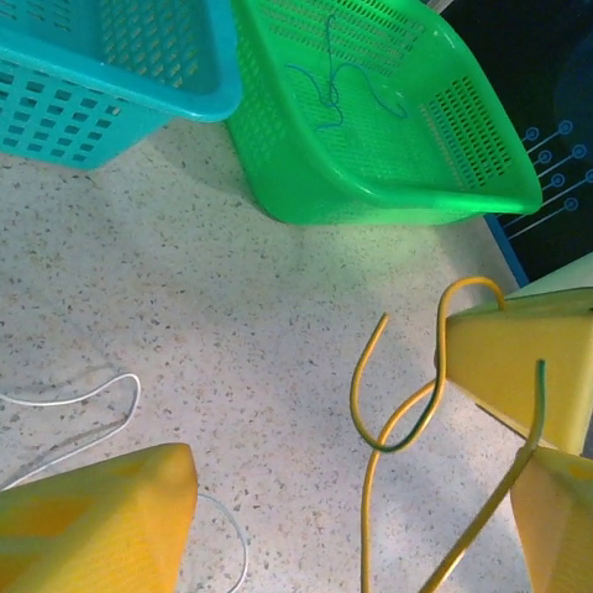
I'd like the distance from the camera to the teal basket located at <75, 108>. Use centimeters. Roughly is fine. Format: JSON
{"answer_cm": 22}
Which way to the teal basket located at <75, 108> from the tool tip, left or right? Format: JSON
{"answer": "left"}
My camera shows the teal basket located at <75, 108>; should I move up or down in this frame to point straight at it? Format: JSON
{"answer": "up"}
